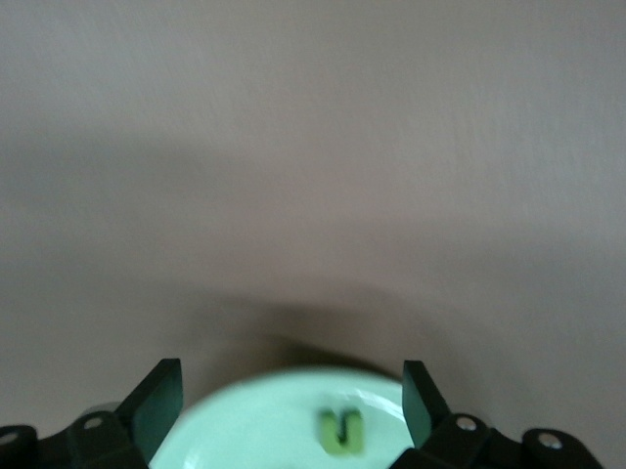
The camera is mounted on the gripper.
### How far does the spot at (264, 368) sit from the small green letter located at (337, 431), in centimetres?
5.3 centimeters.

### How far away from the viewer does the small green letter located at (337, 431) sit, in centimetres?
20.7 centimeters.

### Give the depth of the spot at (581, 32) relative to the camera. Answer in centimetres.
16.8 centimeters.

### Report the depth value at the spot at (264, 368). Answer in centimetres.
20.8 centimeters.

### How far does the spot at (296, 404) lie from the point of view of this shot, in centimetres?
20.6 centimeters.

